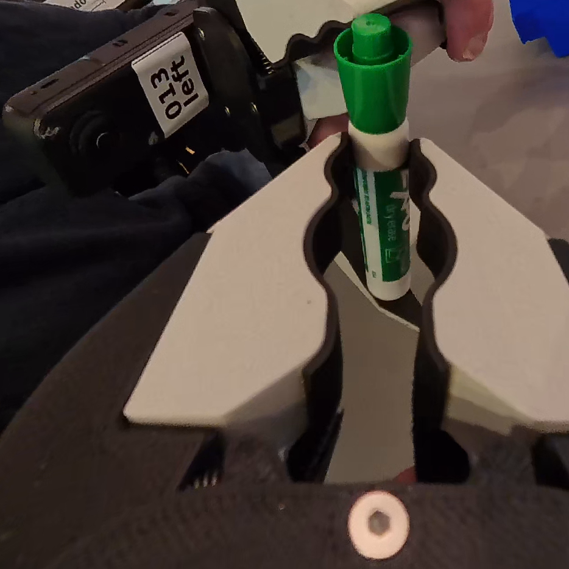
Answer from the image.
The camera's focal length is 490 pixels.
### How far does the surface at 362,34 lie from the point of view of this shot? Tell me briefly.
Its depth is about 0.100 m.

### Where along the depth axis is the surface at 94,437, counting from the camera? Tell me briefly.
It's 0.071 m away.

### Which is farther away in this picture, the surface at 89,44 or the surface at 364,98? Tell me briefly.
The surface at 89,44, by depth.

